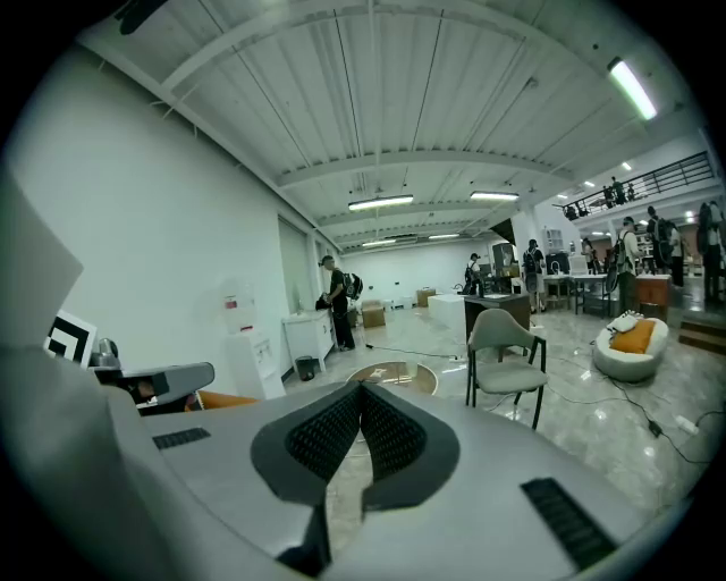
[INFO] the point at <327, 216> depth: 3915mm
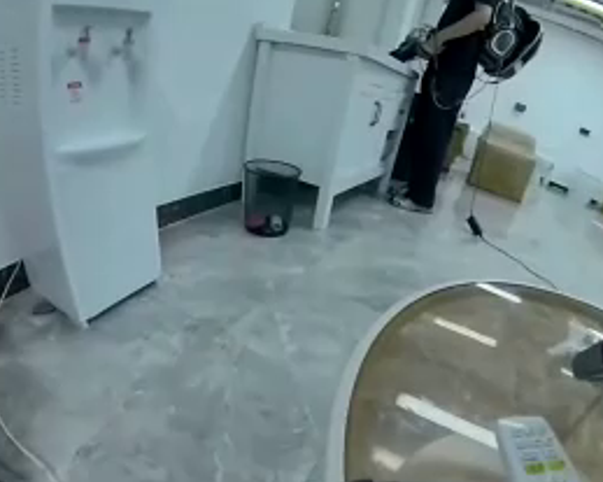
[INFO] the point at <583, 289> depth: 1584mm
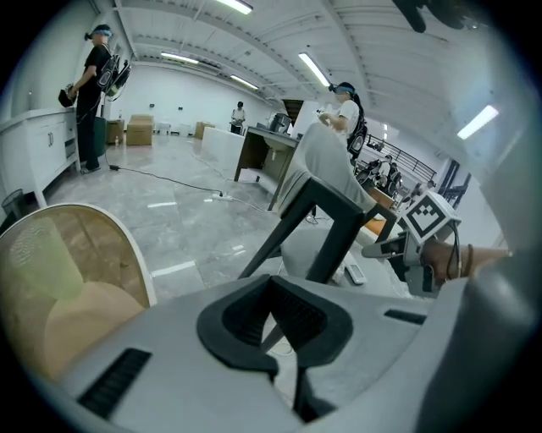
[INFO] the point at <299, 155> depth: 298mm
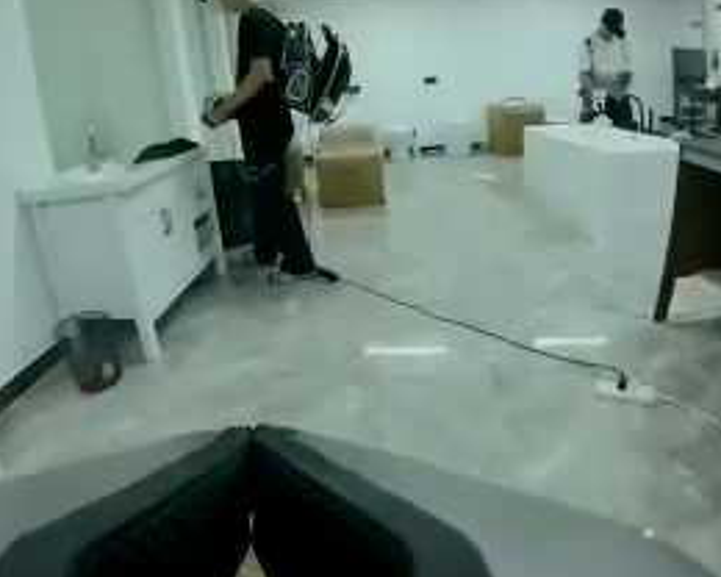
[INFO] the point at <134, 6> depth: 2261mm
